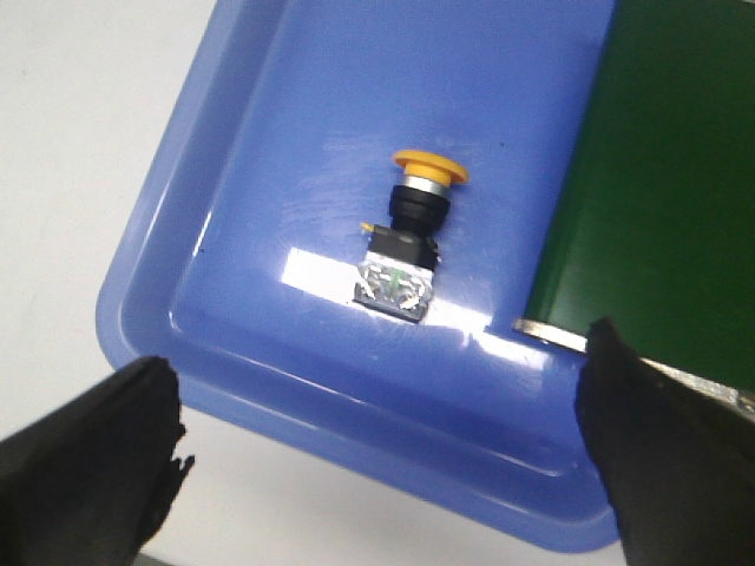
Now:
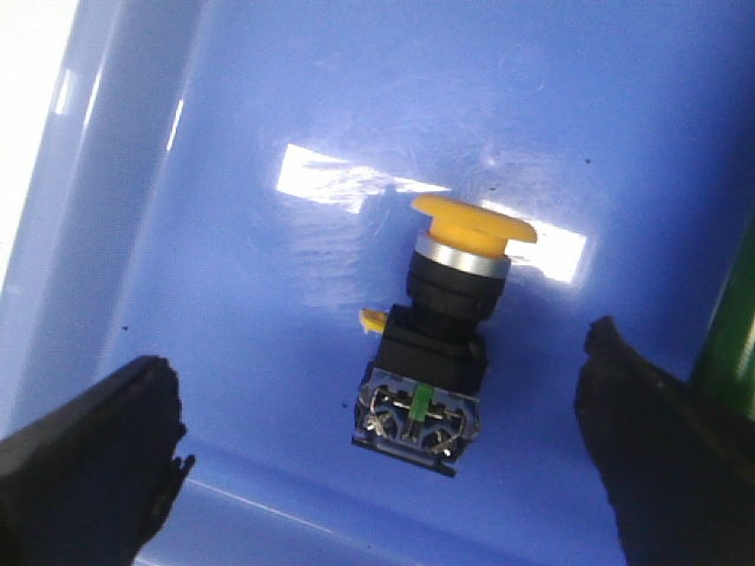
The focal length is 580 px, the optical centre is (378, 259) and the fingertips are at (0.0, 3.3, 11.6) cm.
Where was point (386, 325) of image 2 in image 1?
[375, 227]
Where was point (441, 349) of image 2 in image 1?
[409, 239]
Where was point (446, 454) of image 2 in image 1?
[413, 308]
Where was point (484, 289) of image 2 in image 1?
[437, 203]
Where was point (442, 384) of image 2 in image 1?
[410, 261]
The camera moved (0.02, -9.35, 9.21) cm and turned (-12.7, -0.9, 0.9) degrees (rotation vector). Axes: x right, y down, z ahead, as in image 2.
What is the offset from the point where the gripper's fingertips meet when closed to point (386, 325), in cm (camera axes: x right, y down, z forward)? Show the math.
Match in image 1: (375, 227)
Lens distortion: small
With the camera's turn undone = (375, 227) rotated by (12.7, 0.9, -0.9) degrees = (383, 94)
Shift in y = 94 - 325 = -231 px
Pixels from centre = 94 - 259 = -165 px
Depth = (focal length * move down - pixels from centre * move ahead) / shift = (580 * (-9.35) - (-165) * 9.21) / (-231) = (-5423 - (-1519.65)) / (-231) = -3903.35 / (-231) = 16.9 cm
Right of the camera = (x - centre x) * depth / focal length = (386 - 378) * 16.9 / 580 = 0.2 cm
Down from the camera = (y - centre y) * depth / focal length = (325 - 259) * 16.9 / 580 = 1.9 cm
Offset = (right, down, depth) - fingertips = (0.2, 1.9, 16.9) - (0.0, 3.3, 11.6) = (0.2, -1.4, 5.3) cm
Between the fingers? no
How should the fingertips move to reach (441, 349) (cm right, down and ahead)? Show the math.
Match in image 1: (409, 239)
Lens distortion: small
With the camera's turn undone = (409, 239) rotated by (12.7, 0.9, -0.9) degrees = (418, 106)
Shift in y = 106 - 349 = -243 px
Pixels from centre = 106 - 259 = -153 px
Depth = (focal length * move down - pixels from centre * move ahead) / shift = (580 * (-9.35) - (-153) * 9.21) / (-243) = (-5423 - (-1409.13)) / (-243) = -4013.87 / (-243) = 16.5 cm
Right of the camera = (x - centre x) * depth / focal length = (441 - 378) * 16.5 / 580 = 1.8 cm
Down from the camera = (y - centre y) * depth / focal length = (349 - 259) * 16.5 / 580 = 2.6 cm
Offset = (right, down, depth) - fingertips = (1.8, 2.6, 16.5) - (0.0, 3.3, 11.6) = (1.8, -0.7, 4.9) cm
Between the fingers? no
